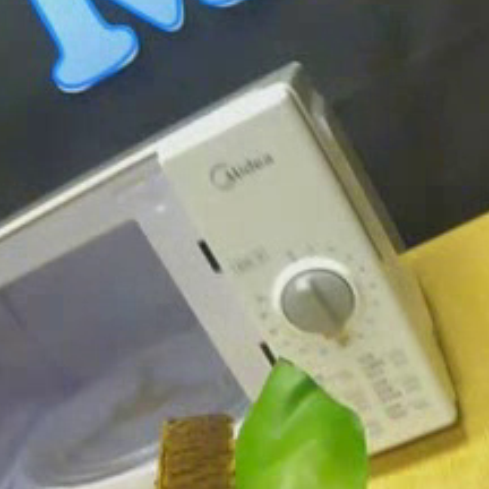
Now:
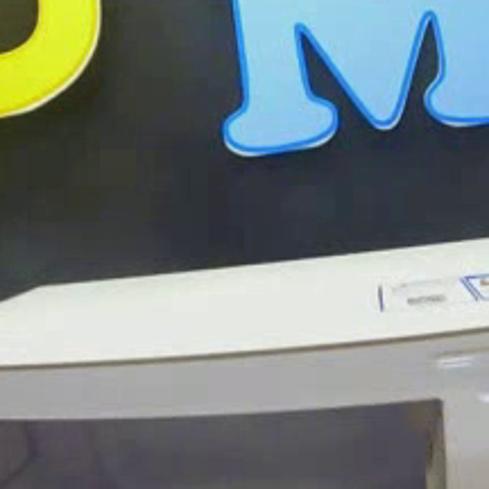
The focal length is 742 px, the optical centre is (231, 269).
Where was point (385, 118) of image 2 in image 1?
[173, 21]
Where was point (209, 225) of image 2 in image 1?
[80, 157]
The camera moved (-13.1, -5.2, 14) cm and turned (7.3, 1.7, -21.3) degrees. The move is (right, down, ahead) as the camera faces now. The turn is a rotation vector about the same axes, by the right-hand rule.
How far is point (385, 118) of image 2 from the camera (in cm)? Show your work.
Same point in image 1: (173, 21)
Lens distortion: too large to triangulate
Estimated depth: about 65.8 cm
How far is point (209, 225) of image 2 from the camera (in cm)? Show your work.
Same point in image 1: (80, 157)
Lens distortion: too large to triangulate
Estimated depth: about 70.1 cm
